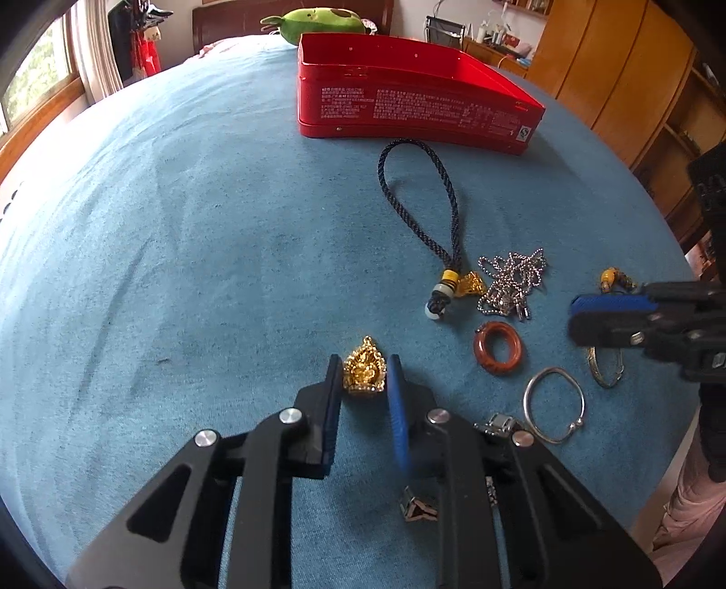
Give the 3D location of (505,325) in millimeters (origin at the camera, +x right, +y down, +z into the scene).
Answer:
(77, 15, 138)

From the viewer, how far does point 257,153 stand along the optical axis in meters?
0.189

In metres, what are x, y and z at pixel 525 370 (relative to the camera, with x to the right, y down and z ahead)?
(0.090, 0.040, 0.134)

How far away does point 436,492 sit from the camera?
10.1cm

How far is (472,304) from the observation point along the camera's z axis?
5.87 inches

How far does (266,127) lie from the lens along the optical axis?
21.1cm

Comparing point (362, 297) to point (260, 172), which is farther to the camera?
point (260, 172)

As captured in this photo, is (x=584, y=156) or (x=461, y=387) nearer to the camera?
(x=461, y=387)

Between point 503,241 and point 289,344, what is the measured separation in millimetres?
155

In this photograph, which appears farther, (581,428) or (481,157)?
(481,157)

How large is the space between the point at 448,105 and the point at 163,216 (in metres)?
0.244

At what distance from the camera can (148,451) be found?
8.9cm

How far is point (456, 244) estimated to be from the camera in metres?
0.164

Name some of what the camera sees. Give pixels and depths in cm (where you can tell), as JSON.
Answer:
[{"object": "open red metal tin", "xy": [408, 104], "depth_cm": 19.1}, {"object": "small gold figure pendant", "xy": [363, 369], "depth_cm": 12.2}, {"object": "green plush toy", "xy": [317, 17]}, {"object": "blue cloth", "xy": [190, 253], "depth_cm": 14.0}]

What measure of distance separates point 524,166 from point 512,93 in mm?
109

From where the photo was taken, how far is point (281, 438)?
0.069 meters

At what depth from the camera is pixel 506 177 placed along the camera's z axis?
0.218 metres

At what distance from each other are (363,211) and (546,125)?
1.462ft
